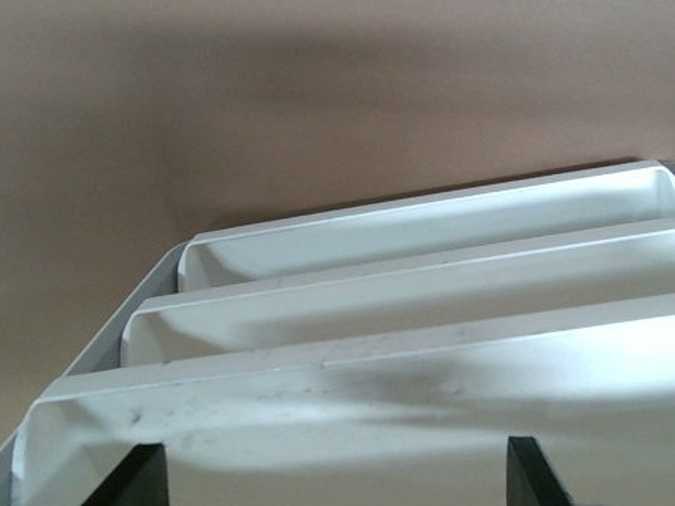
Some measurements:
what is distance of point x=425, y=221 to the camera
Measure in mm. 296
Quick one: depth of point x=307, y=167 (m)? 0.313
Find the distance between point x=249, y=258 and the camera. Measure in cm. 31.9
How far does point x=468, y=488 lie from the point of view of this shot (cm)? 19.7
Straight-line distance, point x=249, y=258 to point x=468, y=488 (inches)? 6.8
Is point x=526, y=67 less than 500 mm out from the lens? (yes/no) Yes
